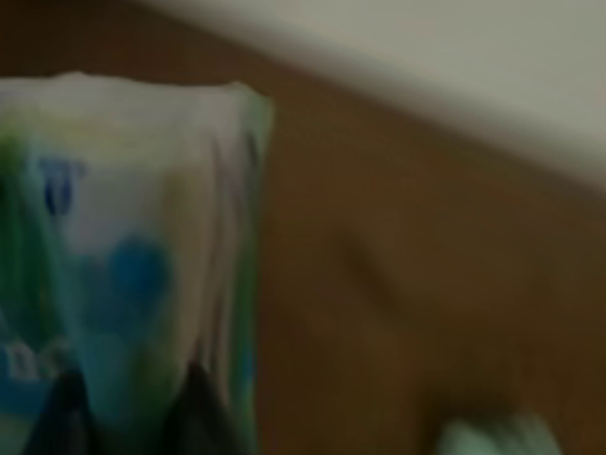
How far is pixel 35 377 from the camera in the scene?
100 mm

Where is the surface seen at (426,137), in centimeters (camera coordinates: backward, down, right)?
(-37.5, -4.1, 5.3)

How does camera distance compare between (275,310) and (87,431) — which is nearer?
(87,431)

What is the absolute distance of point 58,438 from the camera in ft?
0.247

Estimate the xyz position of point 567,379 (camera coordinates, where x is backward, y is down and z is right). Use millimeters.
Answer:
(-412, 67, 116)

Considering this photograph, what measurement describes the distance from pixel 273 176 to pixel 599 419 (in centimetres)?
21.1

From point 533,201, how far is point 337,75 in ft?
0.429

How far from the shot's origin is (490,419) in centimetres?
37.0

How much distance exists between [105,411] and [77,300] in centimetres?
1.2

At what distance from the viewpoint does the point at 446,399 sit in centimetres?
35.4

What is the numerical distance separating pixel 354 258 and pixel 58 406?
25.4cm

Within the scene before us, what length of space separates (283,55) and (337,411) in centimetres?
13.7

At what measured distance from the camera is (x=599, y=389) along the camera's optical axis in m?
0.428

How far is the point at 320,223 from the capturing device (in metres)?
0.322

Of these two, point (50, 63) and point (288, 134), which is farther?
point (288, 134)

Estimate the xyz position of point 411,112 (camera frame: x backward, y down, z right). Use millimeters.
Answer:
(-372, -51, 46)

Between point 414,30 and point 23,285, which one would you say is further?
point 414,30

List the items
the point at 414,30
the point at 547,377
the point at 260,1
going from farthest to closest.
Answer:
the point at 547,377 > the point at 414,30 > the point at 260,1

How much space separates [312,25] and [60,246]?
0.774ft

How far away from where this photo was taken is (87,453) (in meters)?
0.076

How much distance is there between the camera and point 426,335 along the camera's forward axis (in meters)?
0.353

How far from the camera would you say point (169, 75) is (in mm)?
284

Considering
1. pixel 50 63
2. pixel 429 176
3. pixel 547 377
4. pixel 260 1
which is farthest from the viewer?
pixel 547 377
